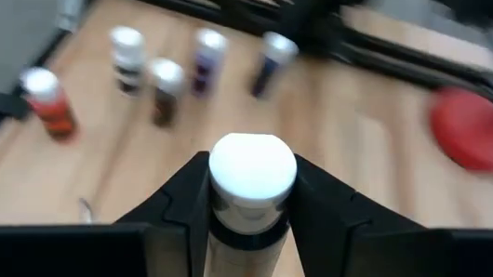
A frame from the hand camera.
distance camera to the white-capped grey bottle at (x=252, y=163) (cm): 8.9
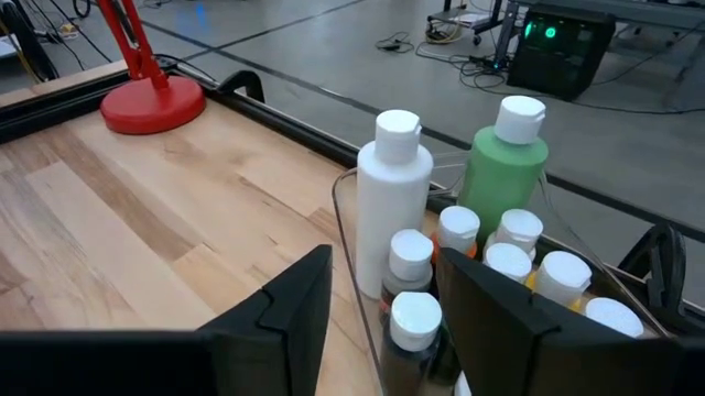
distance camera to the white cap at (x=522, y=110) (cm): 22.3
